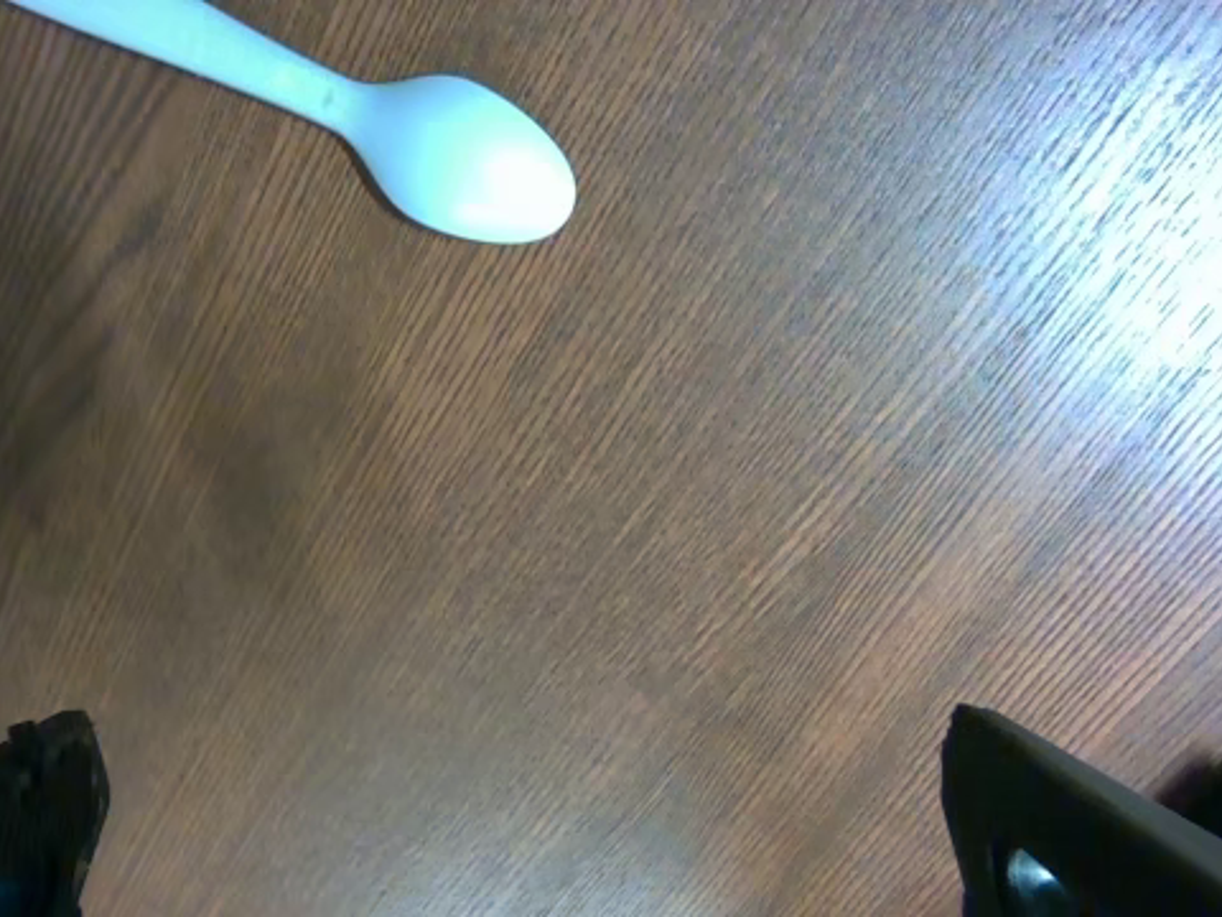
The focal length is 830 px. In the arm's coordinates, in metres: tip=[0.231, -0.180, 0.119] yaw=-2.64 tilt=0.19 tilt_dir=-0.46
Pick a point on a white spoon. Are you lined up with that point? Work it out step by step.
White spoon: at (467, 164)
Spot straight below the gripper: (558, 458)
Gap right in the picture ≈ -0.022 m
Gap up in the picture ≈ 0.074 m
Picture right, in the arm's axes = (cos(yaw), sin(yaw)) = (cos(-2.64), sin(-2.64)) = (-0.877, -0.481)
Picture up, in the arm's axes = (-sin(yaw), cos(yaw)) = (0.481, -0.877)
Move = gap right × picture right + gap up × picture up = -0.022 × (-0.877, -0.481) + 0.074 × (0.481, -0.877) = (0.055, -0.054) m
Target = tip + move = (0.231, -0.180) + (0.055, -0.054) = (0.286, -0.234) m
Length of the move = √(0.055² + (-0.054)²) = 0.077 m
Lined up (within 0.02 m)? 0.077 ≥ 0.02, so no
